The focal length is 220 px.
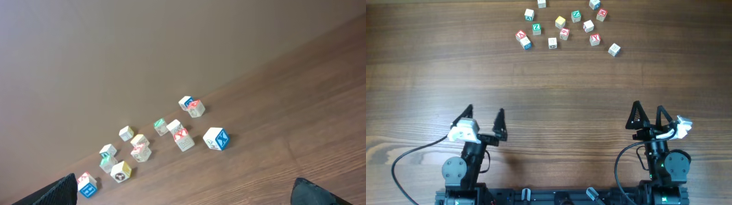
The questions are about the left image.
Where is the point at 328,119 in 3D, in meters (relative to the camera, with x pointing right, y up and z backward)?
(0.216, -0.025, -0.325)

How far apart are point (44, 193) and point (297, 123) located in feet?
1.177

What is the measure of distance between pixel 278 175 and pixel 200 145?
17.6 centimetres

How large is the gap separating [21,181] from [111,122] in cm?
43.8

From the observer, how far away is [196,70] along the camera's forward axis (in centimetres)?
60.6

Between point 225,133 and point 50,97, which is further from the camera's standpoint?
point 50,97

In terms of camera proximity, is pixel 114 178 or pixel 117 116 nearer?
pixel 114 178

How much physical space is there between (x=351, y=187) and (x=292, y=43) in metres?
0.431

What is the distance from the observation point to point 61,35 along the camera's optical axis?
56.5cm

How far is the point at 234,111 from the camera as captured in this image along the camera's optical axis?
47.9 centimetres

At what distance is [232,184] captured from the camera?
322 mm

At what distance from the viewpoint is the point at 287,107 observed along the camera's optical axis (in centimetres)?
39.6

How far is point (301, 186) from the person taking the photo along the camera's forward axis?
0.086 m

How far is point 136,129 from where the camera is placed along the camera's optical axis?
2.242ft

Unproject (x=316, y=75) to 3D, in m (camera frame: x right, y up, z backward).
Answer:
(0.261, 0.053, -0.431)

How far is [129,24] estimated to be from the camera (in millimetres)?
553

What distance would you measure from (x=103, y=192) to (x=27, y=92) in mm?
381

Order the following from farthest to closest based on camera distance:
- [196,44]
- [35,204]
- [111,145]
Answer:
[111,145] > [196,44] > [35,204]

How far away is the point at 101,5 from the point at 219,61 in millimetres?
321

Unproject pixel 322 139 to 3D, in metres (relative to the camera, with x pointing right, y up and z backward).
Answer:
(0.192, -0.051, -0.302)

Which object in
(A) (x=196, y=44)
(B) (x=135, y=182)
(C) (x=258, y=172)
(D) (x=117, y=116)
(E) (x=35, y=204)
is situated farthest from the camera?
(D) (x=117, y=116)

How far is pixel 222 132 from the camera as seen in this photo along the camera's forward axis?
1.297ft

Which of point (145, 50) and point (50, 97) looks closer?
point (145, 50)
